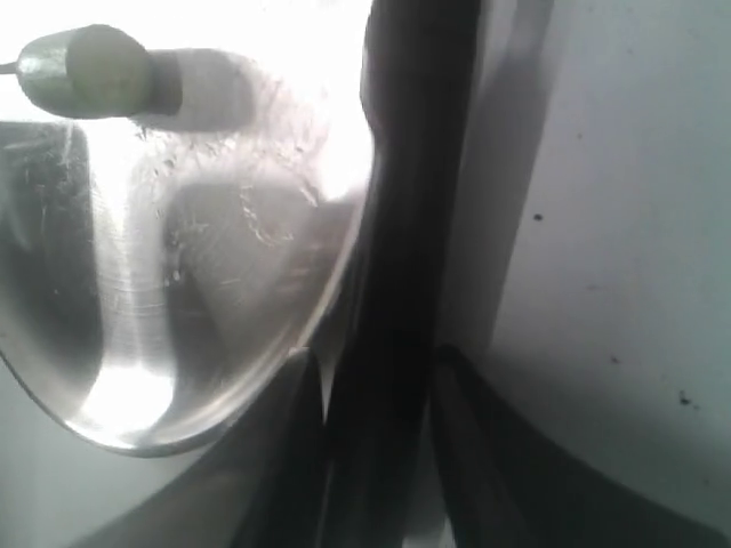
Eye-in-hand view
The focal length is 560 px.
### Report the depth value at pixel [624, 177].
104 millimeters.

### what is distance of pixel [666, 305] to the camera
101 millimeters.

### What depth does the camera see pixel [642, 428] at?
104 millimeters.

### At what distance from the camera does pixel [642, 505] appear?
63 millimeters.

